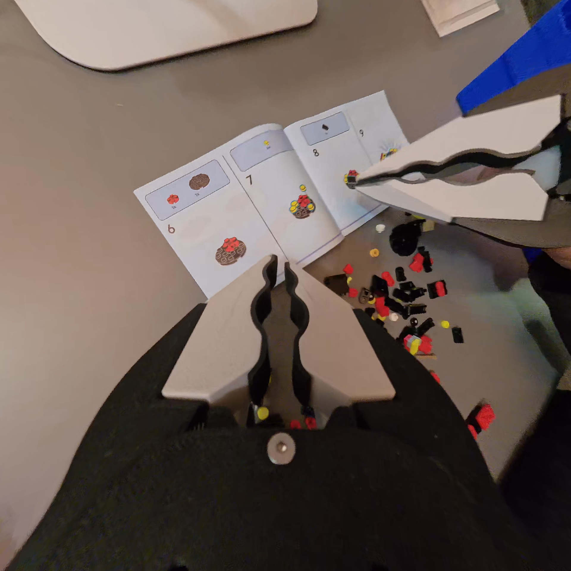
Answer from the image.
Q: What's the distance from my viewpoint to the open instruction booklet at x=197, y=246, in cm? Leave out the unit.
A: 16.3
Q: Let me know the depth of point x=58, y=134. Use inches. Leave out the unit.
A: 5.6
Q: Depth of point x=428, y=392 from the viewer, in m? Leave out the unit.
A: 0.066
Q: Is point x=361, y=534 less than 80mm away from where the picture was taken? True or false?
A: true
